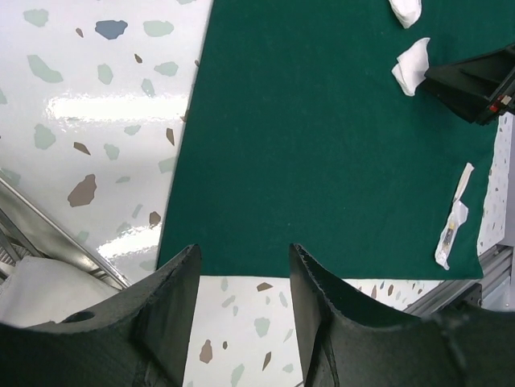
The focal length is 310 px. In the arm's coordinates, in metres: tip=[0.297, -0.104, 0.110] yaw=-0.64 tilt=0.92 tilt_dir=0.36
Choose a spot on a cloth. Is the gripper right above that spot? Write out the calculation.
Cloth: at (410, 68)
Where the gripper would land: (171, 217)
Offset right in the image ≈ 0.304 m
Offset up in the image ≈ 0.154 m
Image right, in the arm's axes = (cos(yaw), sin(yaw)) = (cos(-0.64), sin(-0.64)) = (0.802, -0.597)
Image up, in the arm's axes = (-sin(yaw), cos(yaw)) = (0.597, 0.802)
Move = offset right * image right + offset up * image up = 0.304 * (0.802, -0.597) + 0.154 * (0.597, 0.802) = (0.336, -0.058) m
New position = tip + move = (0.297, -0.104) + (0.336, -0.058) = (0.633, -0.162) m
Length of the move = sqrt(0.336^2 + (-0.058)^2) = 0.341 m
Lined up (within 0.02 m)? 0.341 >= 0.02, so no
